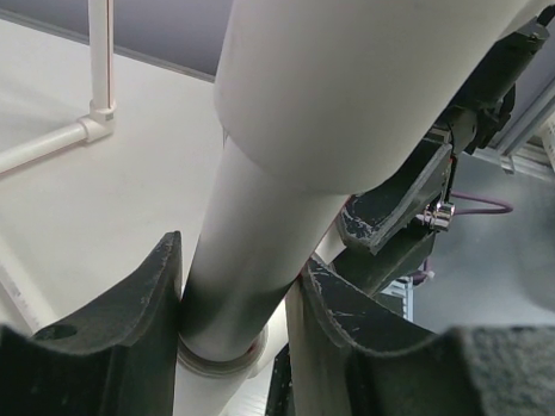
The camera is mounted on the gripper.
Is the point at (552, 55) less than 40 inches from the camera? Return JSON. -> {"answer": true}
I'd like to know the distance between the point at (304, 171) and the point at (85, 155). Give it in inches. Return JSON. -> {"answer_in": 22.1}
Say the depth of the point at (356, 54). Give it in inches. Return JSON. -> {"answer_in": 2.6}
